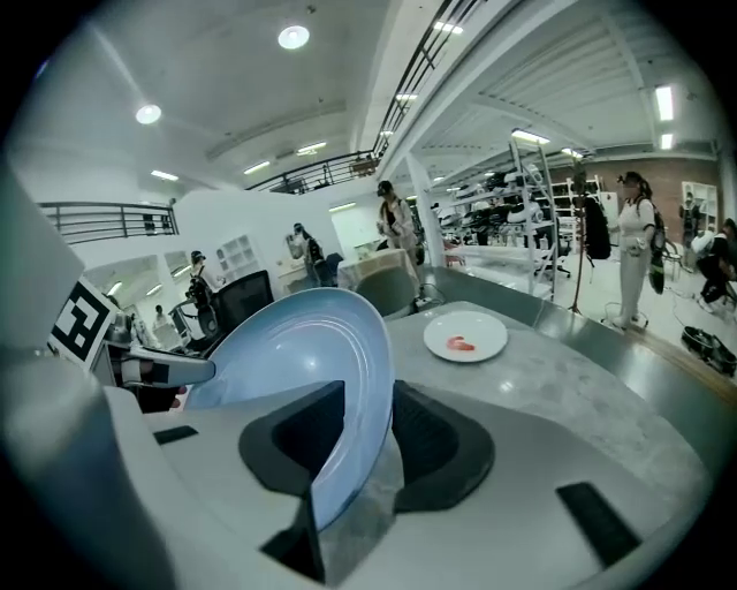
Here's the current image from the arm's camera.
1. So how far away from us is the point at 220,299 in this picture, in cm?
110.1 centimeters.
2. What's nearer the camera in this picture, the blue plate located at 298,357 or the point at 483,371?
The blue plate located at 298,357.
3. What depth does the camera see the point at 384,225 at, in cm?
192.8 centimeters.
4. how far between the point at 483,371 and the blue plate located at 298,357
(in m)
0.247 meters.
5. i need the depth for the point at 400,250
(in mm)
1711 millimeters.
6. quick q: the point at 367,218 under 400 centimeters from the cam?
No.
